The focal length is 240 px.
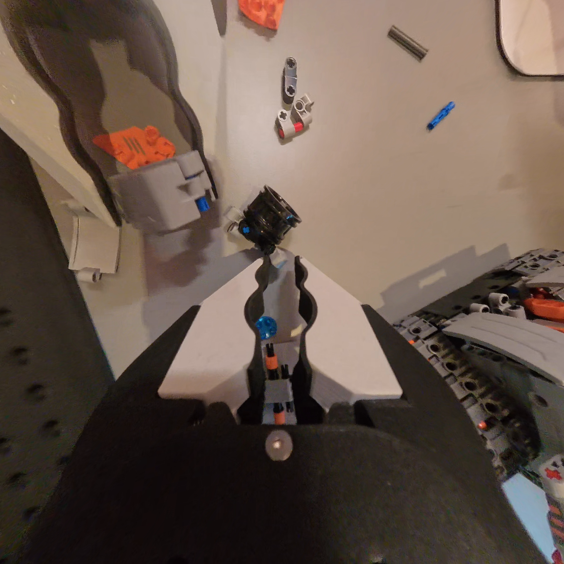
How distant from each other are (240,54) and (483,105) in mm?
189

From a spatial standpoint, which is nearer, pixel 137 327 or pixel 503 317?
pixel 503 317

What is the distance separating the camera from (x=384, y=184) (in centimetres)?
17.6

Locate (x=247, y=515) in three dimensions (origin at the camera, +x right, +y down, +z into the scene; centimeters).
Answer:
(-0.6, 4.0, 4.0)

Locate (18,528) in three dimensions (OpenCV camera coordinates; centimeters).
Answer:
(-14.3, 13.4, 12.9)

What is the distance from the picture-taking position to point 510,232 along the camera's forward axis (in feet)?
0.657

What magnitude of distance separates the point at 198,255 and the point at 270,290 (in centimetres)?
5.3

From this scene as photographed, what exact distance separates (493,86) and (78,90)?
0.954 feet

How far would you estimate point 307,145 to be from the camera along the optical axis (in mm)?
163

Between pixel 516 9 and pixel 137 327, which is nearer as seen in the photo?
pixel 137 327

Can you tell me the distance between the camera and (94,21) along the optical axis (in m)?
0.135

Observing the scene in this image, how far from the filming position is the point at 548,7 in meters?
0.186

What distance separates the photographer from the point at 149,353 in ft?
0.242

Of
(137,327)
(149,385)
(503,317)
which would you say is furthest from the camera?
(137,327)

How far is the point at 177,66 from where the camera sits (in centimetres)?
8.8

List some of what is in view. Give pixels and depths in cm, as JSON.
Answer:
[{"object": "panel", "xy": [152, 198], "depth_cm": 9.6}, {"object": "blue pin", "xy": [441, 115], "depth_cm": 17.5}, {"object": "short beam", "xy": [290, 79], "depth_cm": 15.0}, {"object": "red pin", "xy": [298, 127], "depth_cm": 15.6}, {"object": "black wheel hub", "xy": [268, 219], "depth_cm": 13.5}, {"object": "dark axle", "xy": [407, 42], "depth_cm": 16.7}]

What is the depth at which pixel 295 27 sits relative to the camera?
0.511 feet

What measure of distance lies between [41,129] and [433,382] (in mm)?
149
